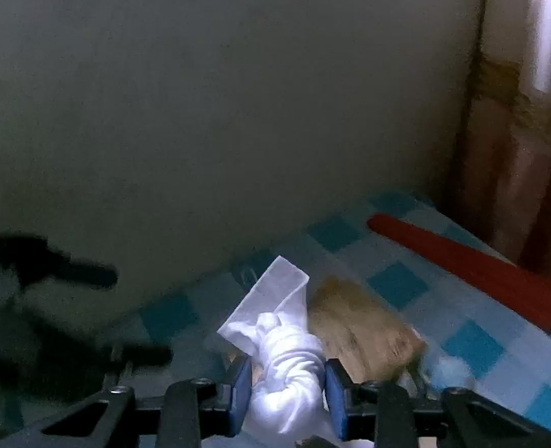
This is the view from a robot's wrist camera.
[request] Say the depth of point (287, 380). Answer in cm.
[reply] roughly 13.5 centimetres
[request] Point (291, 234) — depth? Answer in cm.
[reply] roughly 46.5 centimetres
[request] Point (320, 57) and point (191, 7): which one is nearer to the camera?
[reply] point (191, 7)
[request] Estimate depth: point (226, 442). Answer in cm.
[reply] roughly 26.2 centimetres
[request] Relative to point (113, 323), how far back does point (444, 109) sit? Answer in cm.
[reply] roughly 14.8 centimetres
